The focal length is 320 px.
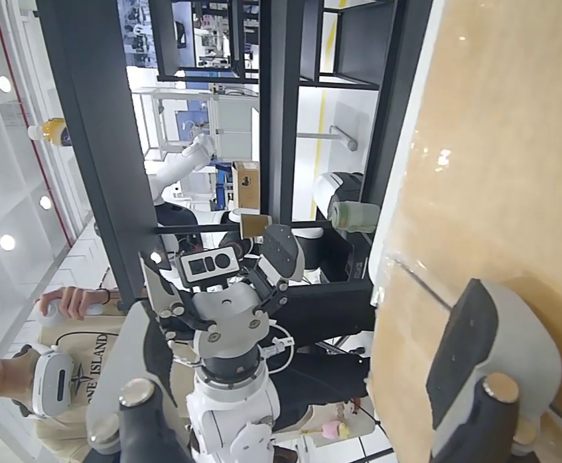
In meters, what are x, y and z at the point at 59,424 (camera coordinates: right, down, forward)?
(-0.534, 0.465, 0.772)

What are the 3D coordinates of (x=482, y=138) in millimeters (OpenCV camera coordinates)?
(70, -33, 109)

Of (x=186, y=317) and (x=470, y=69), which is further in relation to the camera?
(x=186, y=317)

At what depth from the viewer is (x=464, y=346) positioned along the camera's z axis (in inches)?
2.96

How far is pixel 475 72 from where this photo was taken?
11.2cm

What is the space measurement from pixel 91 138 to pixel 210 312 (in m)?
0.431

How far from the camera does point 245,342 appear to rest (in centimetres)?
30.1

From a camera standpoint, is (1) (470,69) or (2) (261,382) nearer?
(1) (470,69)

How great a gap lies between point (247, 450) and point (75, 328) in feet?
2.239

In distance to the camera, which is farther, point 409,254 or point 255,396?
point 255,396

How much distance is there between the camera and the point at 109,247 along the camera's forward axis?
0.629 metres

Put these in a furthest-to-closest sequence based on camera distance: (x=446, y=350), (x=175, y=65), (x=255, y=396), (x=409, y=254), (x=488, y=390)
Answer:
(x=175, y=65), (x=255, y=396), (x=409, y=254), (x=446, y=350), (x=488, y=390)

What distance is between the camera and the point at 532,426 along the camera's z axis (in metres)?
0.061

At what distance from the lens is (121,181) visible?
0.676 meters

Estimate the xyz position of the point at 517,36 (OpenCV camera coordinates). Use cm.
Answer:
(7.3, -6.1, 9.4)

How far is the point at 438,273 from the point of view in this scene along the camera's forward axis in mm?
133

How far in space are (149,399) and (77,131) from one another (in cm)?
57.7

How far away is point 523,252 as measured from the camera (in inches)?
3.58

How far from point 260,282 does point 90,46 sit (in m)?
0.528

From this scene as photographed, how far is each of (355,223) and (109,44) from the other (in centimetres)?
64.9

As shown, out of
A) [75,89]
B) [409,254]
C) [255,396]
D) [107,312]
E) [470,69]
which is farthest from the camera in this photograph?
[107,312]

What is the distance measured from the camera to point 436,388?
78 mm

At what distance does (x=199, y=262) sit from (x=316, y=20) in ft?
4.076
